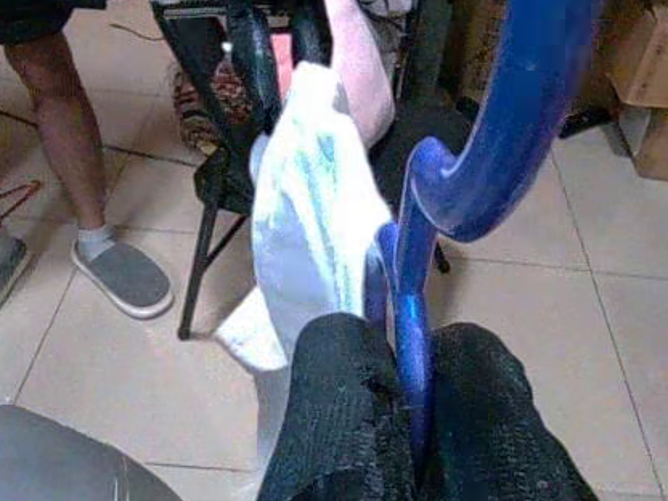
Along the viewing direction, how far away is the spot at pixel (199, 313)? About 1232 millimetres from the camera.
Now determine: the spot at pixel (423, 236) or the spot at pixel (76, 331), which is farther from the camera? Looks like the spot at pixel (76, 331).
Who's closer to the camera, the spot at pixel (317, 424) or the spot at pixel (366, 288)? The spot at pixel (317, 424) is closer to the camera.
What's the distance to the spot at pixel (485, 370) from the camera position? Approximately 79 millimetres.
